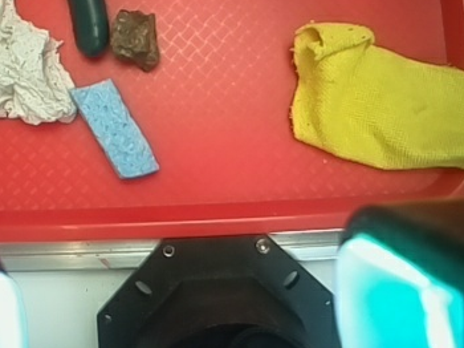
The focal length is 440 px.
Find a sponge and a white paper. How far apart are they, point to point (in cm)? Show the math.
Sponge: at (114, 129), depth: about 27.7 cm
White paper: at (7, 67), depth: about 27.5 cm
Difference in the image plane: about 7.9 cm
Depth difference = 27.7 - 27.5 = 0.2 cm
Total distance = sqrt(difference in the image plane^2 + depth difference^2) = sqrt(7.9^2 + 0.2^2) = 7.9 cm
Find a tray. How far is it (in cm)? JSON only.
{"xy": [310, 190], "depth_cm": 28.7}
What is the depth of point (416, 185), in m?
0.286
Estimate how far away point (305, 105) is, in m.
0.288
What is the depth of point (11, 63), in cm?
27.6
